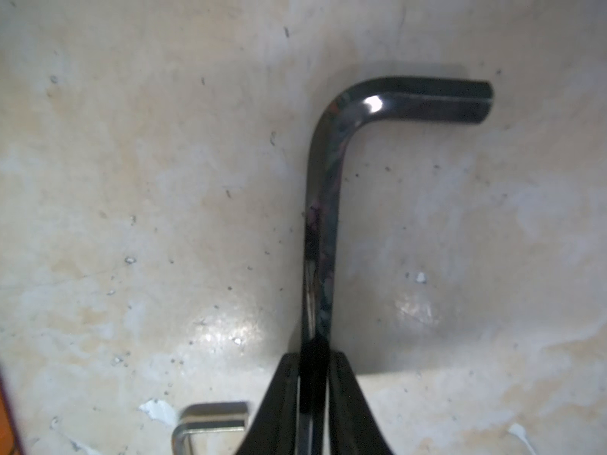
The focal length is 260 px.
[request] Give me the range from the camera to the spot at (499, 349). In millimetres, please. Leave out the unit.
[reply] 88
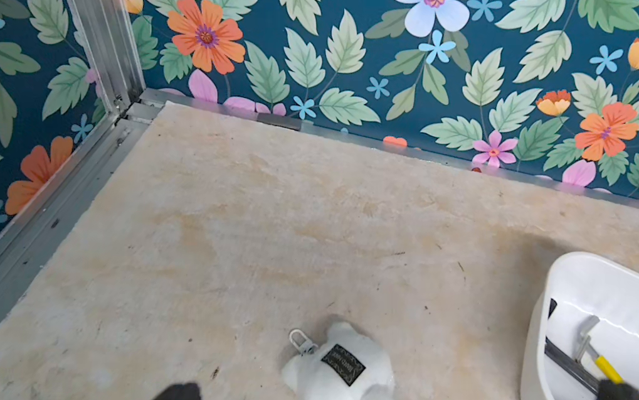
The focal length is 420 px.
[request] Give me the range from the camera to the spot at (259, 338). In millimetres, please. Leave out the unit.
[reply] 376
